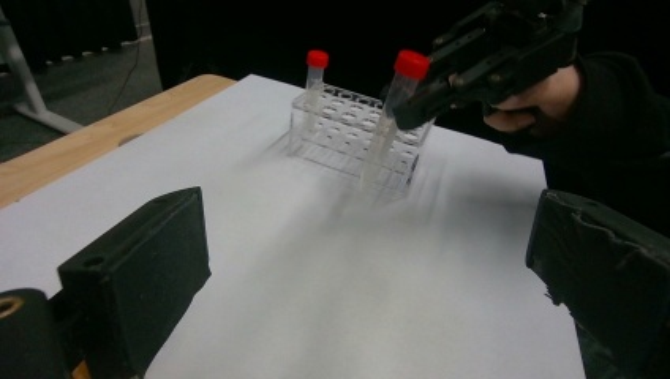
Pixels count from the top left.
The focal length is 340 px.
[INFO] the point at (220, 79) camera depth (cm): 63.2
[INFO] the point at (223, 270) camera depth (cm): 28.7
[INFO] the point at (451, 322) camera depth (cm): 27.7
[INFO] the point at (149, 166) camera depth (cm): 37.9
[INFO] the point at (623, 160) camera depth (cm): 30.2
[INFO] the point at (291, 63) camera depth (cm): 123.0
